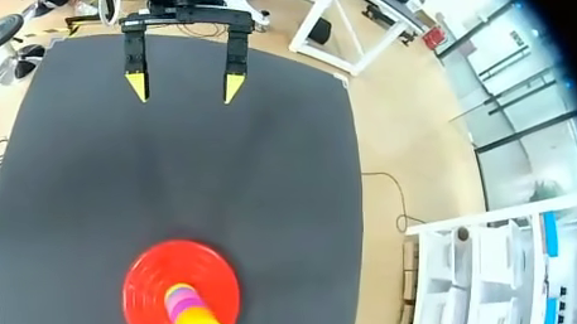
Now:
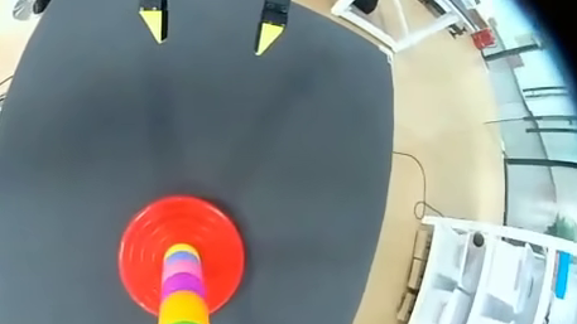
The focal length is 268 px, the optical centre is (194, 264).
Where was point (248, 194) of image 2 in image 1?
[234, 232]
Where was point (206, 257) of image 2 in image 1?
[204, 294]
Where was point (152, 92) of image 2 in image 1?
[137, 148]
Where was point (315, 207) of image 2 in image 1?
[297, 234]
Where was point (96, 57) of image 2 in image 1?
[83, 118]
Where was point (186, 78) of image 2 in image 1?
[166, 133]
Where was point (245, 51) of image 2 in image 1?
[216, 101]
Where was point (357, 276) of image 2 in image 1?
[348, 291]
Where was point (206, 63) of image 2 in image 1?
[182, 117]
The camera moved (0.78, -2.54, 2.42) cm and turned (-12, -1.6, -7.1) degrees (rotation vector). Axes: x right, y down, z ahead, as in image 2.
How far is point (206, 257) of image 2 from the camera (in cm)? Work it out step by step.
Match in image 1: (204, 294)
Lens distortion: small
Corrected for the turn = (204, 294) rotated by (12, 1.6, 7.1) degrees = (211, 239)
Parallax in y = 239 - 257 = -18 px
Pixels from centre = 239 - 264 = -25 px
Depth = (focal length · move down - pixels from centre · move ahead) / parallax = (268 · (-2.54) - (-25) · 2.42) / (-18) = (-680.72 - (-60.5)) / (-18) = -620.22 / (-18) = 34.5 cm
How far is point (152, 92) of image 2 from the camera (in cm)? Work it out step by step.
Match in image 1: (137, 148)
Lens distortion: too large to triangulate
Estimated depth ≈ 32.2 cm
